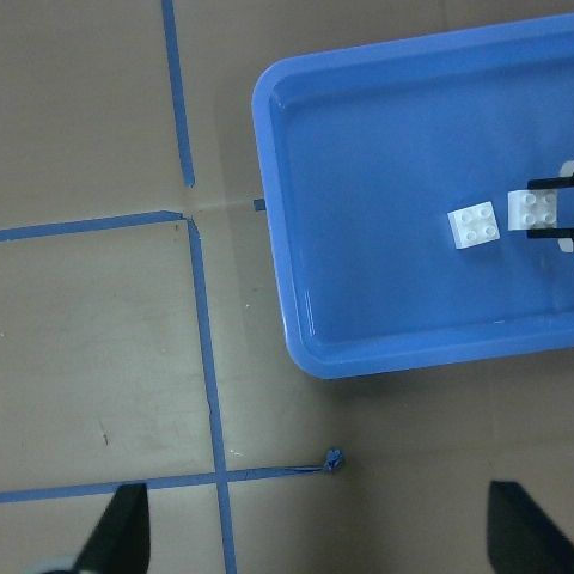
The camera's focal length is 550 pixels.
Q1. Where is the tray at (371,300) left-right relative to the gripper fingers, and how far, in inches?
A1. 2.6 in right

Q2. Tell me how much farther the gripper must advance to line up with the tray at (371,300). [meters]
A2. 0.333 m

